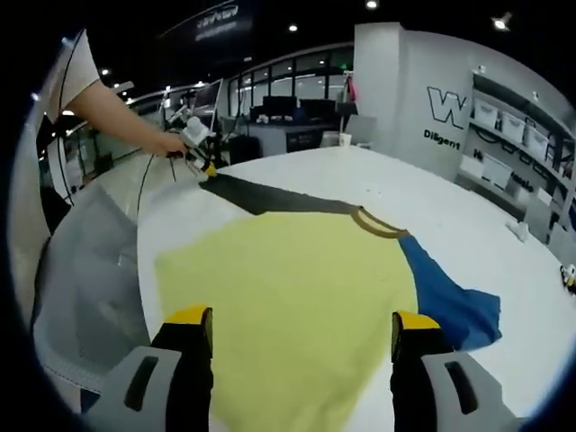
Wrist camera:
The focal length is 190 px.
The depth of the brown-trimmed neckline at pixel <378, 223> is 38.7 cm.
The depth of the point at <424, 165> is 208.0 cm.
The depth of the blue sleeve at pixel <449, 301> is 21.1 cm.
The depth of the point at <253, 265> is 28.8 cm.
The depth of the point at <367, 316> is 21.7 cm.
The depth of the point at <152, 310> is 19.6 cm.
